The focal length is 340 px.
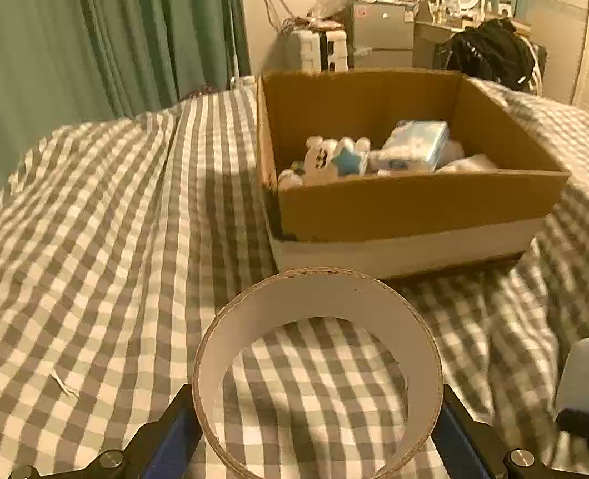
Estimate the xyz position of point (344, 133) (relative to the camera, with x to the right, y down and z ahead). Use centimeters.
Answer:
(5.2, -11.6, 35.8)

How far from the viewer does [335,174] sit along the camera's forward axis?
311 millimetres

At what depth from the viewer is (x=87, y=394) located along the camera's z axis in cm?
13.1

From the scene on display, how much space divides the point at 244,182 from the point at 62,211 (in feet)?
0.588

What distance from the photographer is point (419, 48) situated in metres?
1.881

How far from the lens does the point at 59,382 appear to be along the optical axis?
127 mm

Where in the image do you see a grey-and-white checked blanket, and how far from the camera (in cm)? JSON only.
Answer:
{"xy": [117, 264], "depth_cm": 22.6}

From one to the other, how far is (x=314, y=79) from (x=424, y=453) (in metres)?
0.323

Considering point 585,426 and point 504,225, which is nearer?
point 585,426

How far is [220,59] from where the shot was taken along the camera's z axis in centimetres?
201.4

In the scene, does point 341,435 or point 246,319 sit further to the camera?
point 341,435

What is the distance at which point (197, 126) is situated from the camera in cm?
42.9

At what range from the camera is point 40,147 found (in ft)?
0.977

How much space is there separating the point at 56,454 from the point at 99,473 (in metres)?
0.073

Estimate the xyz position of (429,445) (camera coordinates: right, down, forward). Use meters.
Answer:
(0.078, 0.116, 0.159)

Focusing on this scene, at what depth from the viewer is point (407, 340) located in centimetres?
12.0

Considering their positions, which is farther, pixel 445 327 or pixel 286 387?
pixel 445 327

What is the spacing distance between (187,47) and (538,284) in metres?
2.330
